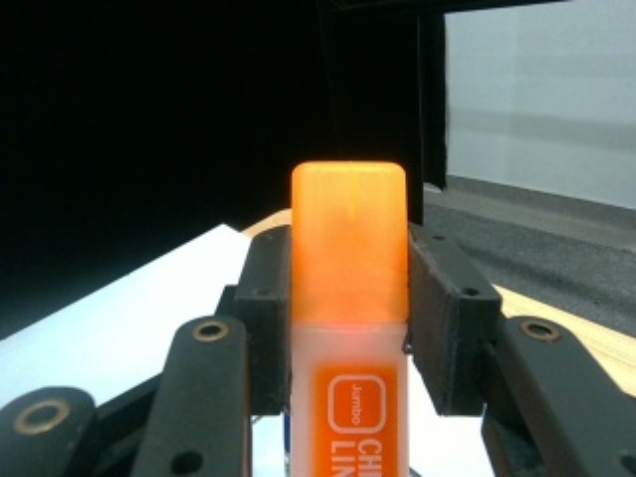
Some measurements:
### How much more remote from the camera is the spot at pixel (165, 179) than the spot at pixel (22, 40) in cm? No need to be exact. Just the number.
24

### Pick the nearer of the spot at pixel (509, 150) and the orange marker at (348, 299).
orange marker at (348, 299)

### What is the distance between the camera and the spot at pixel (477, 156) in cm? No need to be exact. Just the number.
169

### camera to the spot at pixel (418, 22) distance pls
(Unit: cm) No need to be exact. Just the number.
105

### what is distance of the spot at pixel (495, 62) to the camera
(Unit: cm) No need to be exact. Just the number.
146

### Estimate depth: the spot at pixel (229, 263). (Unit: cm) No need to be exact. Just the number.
45

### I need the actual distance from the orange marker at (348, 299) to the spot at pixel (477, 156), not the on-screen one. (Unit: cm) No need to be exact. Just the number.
174

